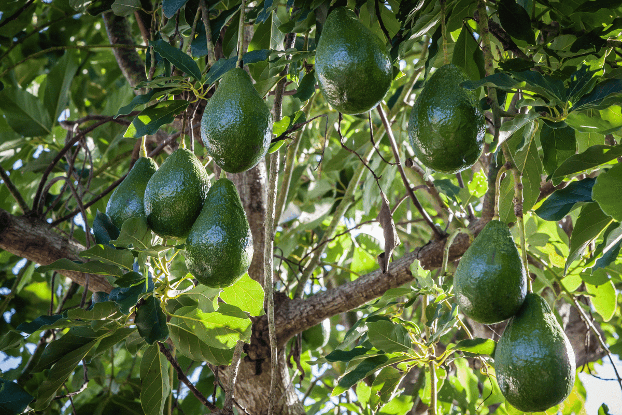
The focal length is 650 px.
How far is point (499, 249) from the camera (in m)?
0.743
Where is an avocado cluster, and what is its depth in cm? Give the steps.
Pixel: (189, 214)
Edges: (131, 168), (250, 264)
Span in the image = sqrt((250 - 131)**2 + (264 - 168)**2) = 153 px
Actual span ~ 18.6 cm
Depth = focal length * actual span / span in the image = 650 * 18.6 / 153 = 79.0 cm
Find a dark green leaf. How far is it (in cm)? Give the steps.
Pixel: (81, 267)
Edges: (37, 267), (122, 271)
Span in the image = sqrt((122 - 37)**2 + (271 - 267)**2) = 85 px
Actual span ~ 11.1 cm
Depth = focal length * actual span / span in the image = 650 * 11.1 / 85 = 84.9 cm
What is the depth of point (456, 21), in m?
0.932
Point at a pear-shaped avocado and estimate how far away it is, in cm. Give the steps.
Pixel: (447, 123)
Edges: (445, 65), (448, 171)
Span in the image = sqrt((448 - 445)**2 + (171 - 65)**2) = 106 px
Actual span ~ 12.4 cm
Depth = focal length * actual span / span in the image = 650 * 12.4 / 106 = 76.0 cm
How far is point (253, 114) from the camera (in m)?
0.754
